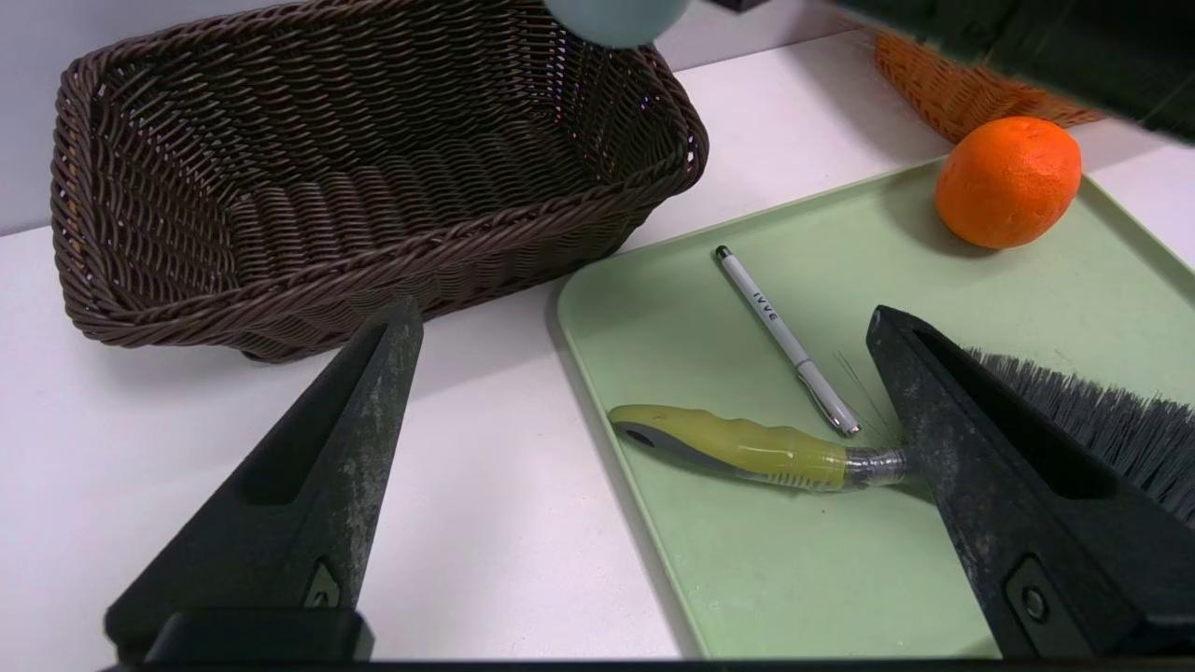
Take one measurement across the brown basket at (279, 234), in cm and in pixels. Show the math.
True size: about 30.1 cm
Edge pixels: (51, 217), (701, 122)
Apparent size = sqrt((701 - 51)^2 + (217 - 122)^2) = 657 px
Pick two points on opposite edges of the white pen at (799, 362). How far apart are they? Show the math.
True size: about 13.8 cm
Edge pixels: (716, 248), (853, 435)
Apparent size = sqrt((853 - 716)^2 + (435 - 248)^2) = 232 px
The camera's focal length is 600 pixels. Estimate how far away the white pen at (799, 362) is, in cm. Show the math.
Depth = focal length * true size / apparent size = 600 * 13.8 / 232 = 35.7 cm
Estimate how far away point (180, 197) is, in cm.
34.4
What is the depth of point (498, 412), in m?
0.331
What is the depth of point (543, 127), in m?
0.426
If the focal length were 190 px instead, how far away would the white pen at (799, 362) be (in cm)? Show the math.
Depth = focal length * true size / apparent size = 190 * 13.8 / 232 = 11.3 cm
